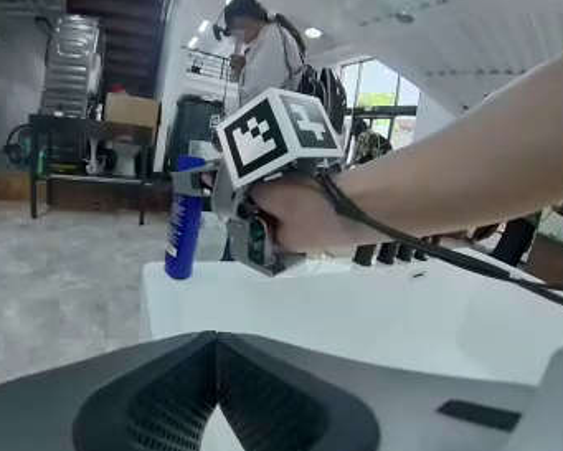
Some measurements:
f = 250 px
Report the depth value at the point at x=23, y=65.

2333 mm from the camera.

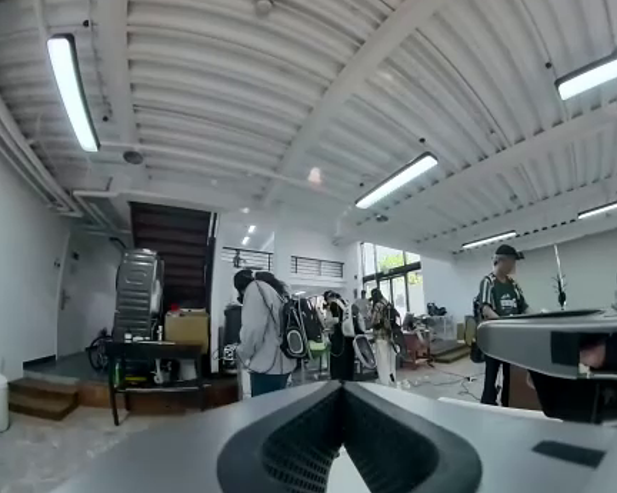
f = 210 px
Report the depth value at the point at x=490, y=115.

1534 mm from the camera.

